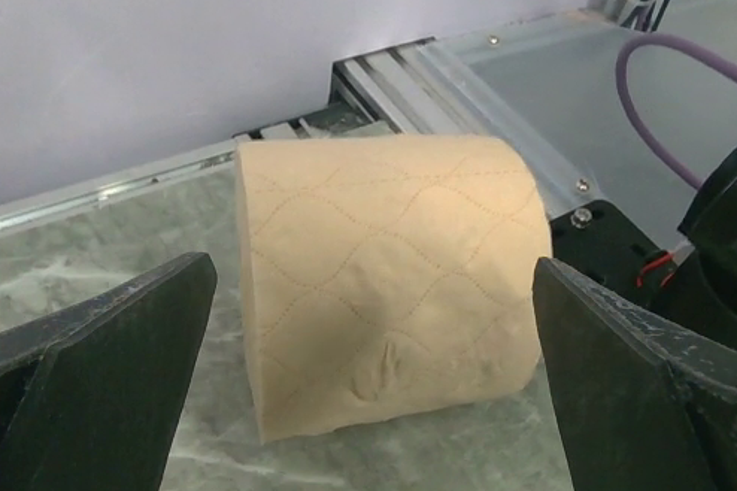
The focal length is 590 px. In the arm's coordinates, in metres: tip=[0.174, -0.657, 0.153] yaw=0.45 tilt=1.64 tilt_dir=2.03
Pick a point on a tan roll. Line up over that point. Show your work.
Tan roll: at (388, 281)
Where the gripper would land: (368, 429)
Gap right in the picture ≈ 0.001 m
Gap up in the picture ≈ 0.028 m
Picture right, in the arm's axes = (cos(yaw), sin(yaw)) = (cos(0.45), sin(0.45)) = (0.900, 0.435)
Picture up, in the arm's axes = (-sin(yaw), cos(yaw)) = (-0.435, 0.900)
Move = gap right × picture right + gap up × picture up = 0.001 × (0.900, 0.435) + 0.028 × (-0.435, 0.900) = (-0.011, 0.026) m
Goal = tip + move = (0.174, -0.657) + (-0.011, 0.026) = (0.163, -0.631) m
Length of the move = √((-0.011)² + 0.026²) = 0.028 m
Lined up already (within 0.02 m)? 0.028 ≥ 0.02, so no
